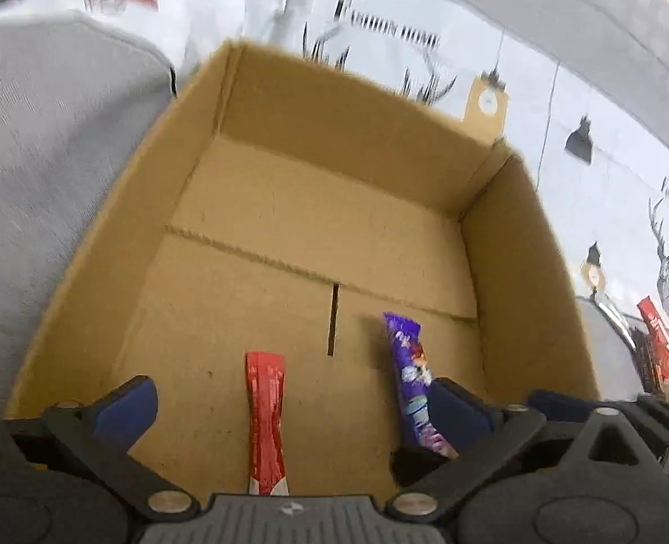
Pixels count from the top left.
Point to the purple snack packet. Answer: (410, 382)
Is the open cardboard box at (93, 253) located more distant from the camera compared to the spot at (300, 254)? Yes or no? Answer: no
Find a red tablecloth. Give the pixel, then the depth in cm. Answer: red tablecloth not found
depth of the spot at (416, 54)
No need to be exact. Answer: 44 centimeters
